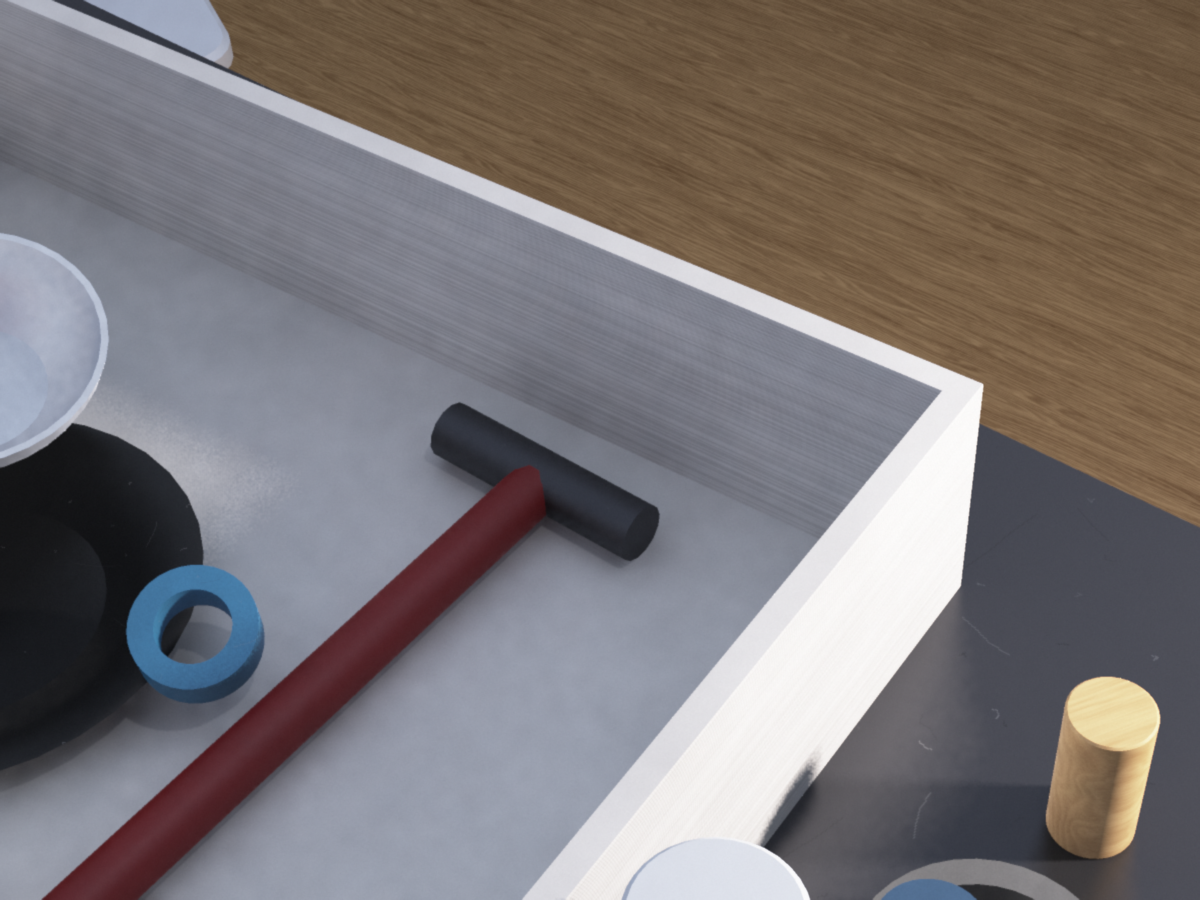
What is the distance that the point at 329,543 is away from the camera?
97.0 cm

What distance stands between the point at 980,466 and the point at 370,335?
30.1 cm

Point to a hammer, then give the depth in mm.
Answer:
[369, 641], 899 mm

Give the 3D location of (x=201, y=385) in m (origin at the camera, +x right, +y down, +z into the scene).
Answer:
(-0.191, -0.031, 1.046)

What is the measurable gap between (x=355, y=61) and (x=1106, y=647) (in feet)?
6.77

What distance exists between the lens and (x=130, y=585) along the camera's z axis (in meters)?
0.95

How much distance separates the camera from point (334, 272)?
3.459ft

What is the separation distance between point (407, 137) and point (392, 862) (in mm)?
1939

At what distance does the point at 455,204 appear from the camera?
3.164ft

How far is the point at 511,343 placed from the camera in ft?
3.30

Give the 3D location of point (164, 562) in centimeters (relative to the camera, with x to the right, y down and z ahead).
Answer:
(-18.9, 4.9, 94.7)

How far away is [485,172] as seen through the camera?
264.8 cm

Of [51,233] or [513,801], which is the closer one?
[513,801]

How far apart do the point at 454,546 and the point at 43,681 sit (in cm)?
18.1

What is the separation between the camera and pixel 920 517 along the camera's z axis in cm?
85.5

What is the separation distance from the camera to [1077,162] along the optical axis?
261.3 cm

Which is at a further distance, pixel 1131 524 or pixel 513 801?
pixel 1131 524

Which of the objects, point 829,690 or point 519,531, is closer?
point 829,690
